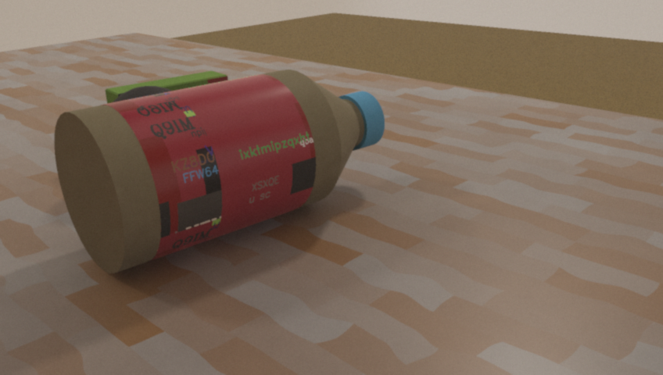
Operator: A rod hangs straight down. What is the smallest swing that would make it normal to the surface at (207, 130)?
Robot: 49 deg
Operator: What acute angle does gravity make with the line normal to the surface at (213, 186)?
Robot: 88 deg
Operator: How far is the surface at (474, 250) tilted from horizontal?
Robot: 0 deg
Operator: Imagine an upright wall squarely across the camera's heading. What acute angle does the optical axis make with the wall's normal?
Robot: 22 deg
